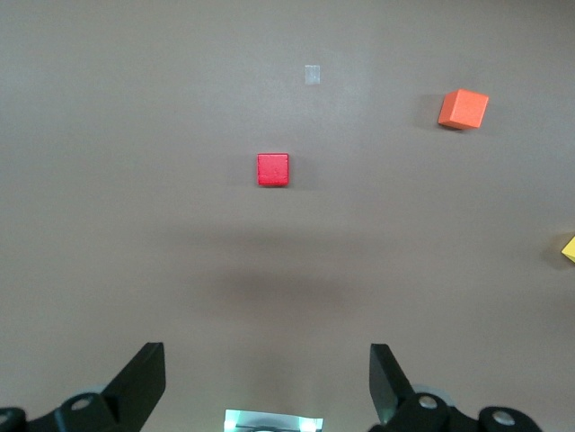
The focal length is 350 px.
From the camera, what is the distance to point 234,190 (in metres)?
0.605

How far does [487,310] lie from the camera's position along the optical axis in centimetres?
65.2

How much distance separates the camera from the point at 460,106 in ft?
1.755

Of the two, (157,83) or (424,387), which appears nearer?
(157,83)

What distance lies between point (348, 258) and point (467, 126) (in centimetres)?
29.3

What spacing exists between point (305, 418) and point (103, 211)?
55.4 cm

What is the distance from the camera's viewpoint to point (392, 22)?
0.552m

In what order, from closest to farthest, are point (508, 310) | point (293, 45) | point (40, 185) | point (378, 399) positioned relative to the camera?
point (378, 399), point (293, 45), point (40, 185), point (508, 310)

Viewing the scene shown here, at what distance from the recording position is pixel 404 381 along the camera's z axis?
0.119 meters

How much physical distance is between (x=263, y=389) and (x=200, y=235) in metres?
0.330

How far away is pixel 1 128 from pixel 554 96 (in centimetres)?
93.0

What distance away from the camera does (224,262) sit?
2.069ft

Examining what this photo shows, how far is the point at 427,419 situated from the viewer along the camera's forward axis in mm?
97

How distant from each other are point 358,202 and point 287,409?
0.435 meters

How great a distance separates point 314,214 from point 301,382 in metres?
0.336

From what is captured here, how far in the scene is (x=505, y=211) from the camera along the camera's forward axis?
0.614 m

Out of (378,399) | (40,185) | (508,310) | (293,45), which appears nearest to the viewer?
(378,399)

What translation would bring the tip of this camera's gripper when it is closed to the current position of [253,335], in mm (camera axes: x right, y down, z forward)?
(-59, 156, 496)

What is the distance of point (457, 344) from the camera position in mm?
665

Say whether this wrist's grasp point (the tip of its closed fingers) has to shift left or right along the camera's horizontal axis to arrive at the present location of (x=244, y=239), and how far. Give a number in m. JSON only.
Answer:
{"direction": "left", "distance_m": 0.071}

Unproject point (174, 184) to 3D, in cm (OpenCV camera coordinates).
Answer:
(-20.0, -6.2, 60.2)

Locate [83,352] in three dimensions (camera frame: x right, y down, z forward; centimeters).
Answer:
(-40.0, 25.5, 66.6)

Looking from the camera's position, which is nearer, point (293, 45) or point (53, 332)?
point (293, 45)

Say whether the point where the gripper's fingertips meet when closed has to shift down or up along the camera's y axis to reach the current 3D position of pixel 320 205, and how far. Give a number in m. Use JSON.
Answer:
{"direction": "up", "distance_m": 0.087}

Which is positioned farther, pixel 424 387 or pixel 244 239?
pixel 424 387

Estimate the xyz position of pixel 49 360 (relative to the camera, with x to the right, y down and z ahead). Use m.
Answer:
(-0.467, 0.272, 0.670)

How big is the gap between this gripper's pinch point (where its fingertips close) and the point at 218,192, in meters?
0.469
